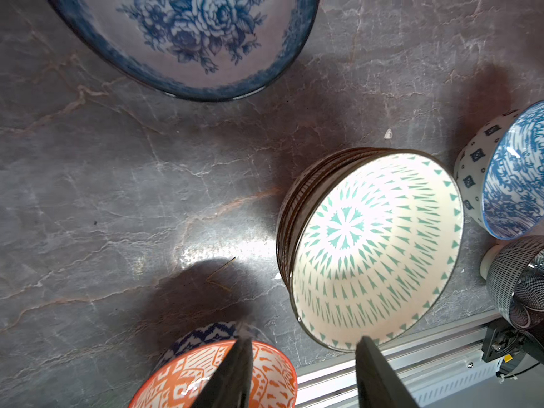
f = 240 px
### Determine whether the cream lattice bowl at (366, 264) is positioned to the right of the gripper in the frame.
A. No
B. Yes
B

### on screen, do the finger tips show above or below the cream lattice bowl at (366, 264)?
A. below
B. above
A

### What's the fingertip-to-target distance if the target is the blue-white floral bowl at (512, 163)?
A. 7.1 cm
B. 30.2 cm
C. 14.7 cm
B

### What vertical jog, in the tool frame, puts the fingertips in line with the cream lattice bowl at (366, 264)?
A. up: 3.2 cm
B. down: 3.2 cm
B

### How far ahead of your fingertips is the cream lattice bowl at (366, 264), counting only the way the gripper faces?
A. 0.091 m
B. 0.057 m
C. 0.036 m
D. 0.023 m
A

